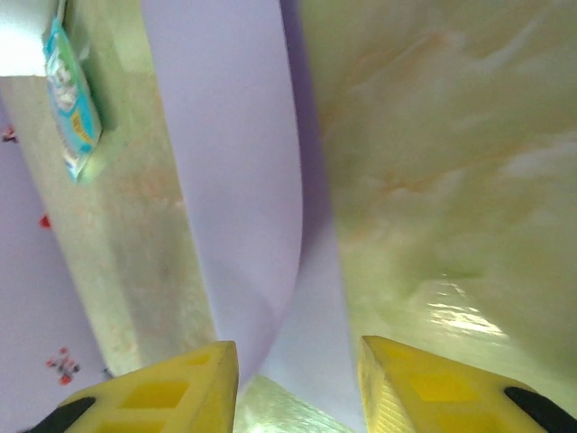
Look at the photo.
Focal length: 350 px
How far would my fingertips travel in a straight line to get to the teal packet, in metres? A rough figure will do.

Something like 0.25 m.

